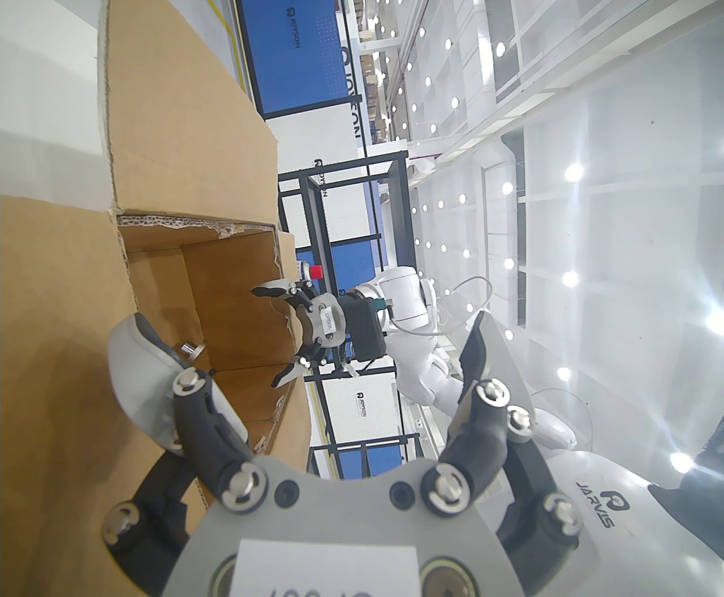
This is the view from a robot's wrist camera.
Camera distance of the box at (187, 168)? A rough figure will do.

around 17 centimetres

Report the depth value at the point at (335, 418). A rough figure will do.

around 348 centimetres

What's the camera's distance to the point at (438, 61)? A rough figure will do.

around 494 centimetres

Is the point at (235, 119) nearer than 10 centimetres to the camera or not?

nope

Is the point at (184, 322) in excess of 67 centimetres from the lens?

nope

